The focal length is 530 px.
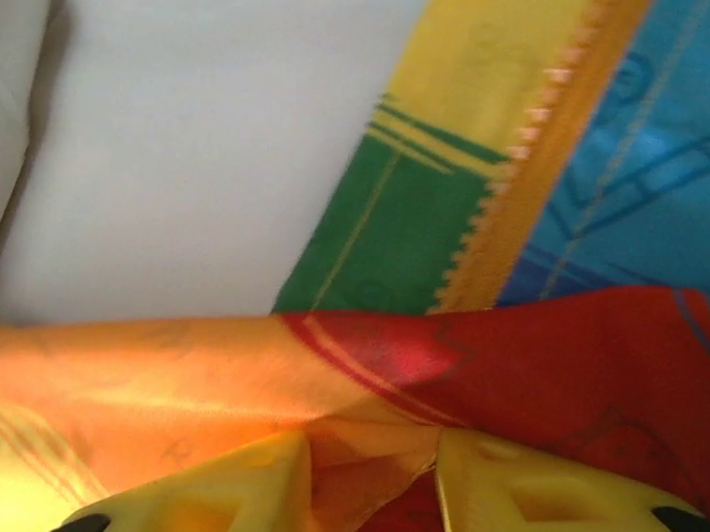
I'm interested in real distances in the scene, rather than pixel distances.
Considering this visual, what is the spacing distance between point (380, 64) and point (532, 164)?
0.036m

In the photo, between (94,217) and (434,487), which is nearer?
(434,487)

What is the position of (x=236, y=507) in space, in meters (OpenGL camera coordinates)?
(-0.016, -0.032, -0.070)

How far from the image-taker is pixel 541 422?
0.076m

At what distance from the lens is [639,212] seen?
0.267 ft

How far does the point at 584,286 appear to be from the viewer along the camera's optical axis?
8.4cm

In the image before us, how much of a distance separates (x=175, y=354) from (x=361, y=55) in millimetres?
67

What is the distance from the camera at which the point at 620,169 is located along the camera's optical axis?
0.269 ft

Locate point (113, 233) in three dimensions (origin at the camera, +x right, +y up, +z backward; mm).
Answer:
(-56, 8, -123)

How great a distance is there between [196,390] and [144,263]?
4.1cm

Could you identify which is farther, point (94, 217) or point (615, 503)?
point (94, 217)

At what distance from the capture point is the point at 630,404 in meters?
0.074

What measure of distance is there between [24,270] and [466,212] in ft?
0.361

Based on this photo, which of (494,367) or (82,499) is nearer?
(494,367)

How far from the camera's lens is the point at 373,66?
0.103 metres

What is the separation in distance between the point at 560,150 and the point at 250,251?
0.063 metres

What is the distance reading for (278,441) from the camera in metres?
0.084

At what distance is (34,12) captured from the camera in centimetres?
13.0

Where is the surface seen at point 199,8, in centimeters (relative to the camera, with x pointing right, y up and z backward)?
(-3.5, 5.8, -11.7)

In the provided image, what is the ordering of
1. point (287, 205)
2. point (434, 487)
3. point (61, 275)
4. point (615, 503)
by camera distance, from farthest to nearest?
1. point (61, 275)
2. point (287, 205)
3. point (434, 487)
4. point (615, 503)

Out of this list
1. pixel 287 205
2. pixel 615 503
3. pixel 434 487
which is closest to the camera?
pixel 615 503

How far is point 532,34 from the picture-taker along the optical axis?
90 mm
